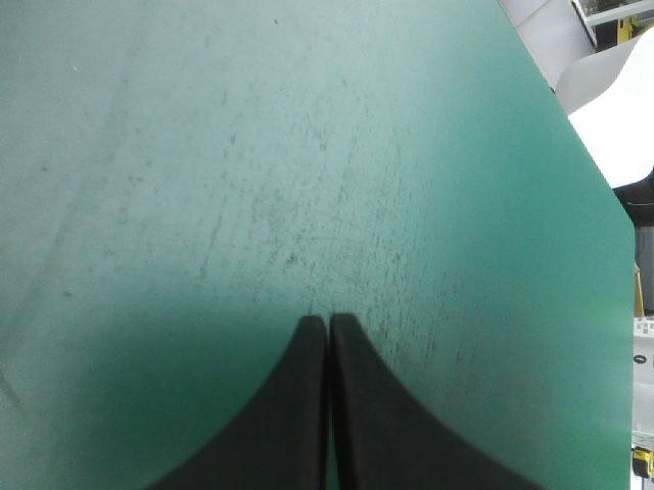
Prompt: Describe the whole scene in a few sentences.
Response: A smooth teal-green surface with dark specks and scuffs fills most of the view. Two dark, pointed gripper fingers reach in from the bottom, close together. Along the right edge are a rounded white object and some partly visible white and yellow items.

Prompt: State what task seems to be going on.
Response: The gripper is over a bare green surface, but the task isn't clear from this view.

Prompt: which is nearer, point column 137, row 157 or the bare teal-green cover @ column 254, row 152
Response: Point column 137, row 157

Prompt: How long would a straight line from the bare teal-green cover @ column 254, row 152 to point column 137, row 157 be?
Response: 2.8 inches

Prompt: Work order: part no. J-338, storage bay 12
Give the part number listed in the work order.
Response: J-338

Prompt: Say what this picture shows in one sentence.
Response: A close, tilted view of a scuffed teal-green surface, with two dark gripper fingers at the bottom edge and some white objects at the right.

